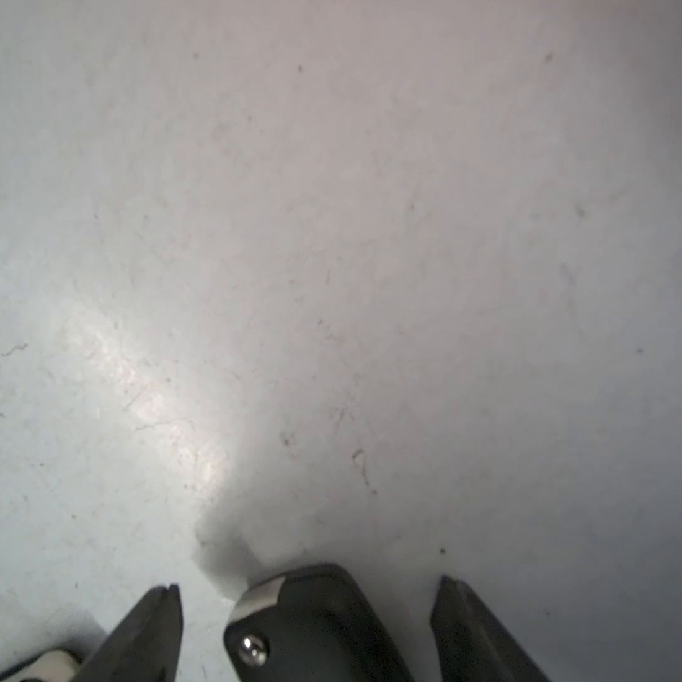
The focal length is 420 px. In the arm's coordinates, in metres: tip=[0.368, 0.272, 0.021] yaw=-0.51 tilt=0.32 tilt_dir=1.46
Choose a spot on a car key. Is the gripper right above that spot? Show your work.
Car key: pixel (304, 643)
Where the gripper would land: (305, 609)
Gap right in the picture ~ 0.001 m
Gap up in the picture ~ -0.003 m
Picture right, in the arm's axes = (cos(yaw), sin(yaw)) = (cos(-0.51), sin(-0.51)) = (0.873, -0.488)
Picture up, in the arm's axes = (-sin(yaw), cos(yaw)) = (0.488, 0.873)
Move = gap right * picture right + gap up * picture up = 0.001 * (0.873, -0.488) + (-0.003) * (0.488, 0.873) = (-0.001, -0.003) m
New position = tip + move = (0.368, 0.272) + (-0.001, -0.003) = (0.367, 0.269) m
Distance to move = sqrt((-0.001)**2 + (-0.003)**2) = 0.003 m
Lined up (within 0.02 m)? 0.003 < 0.02, so yes
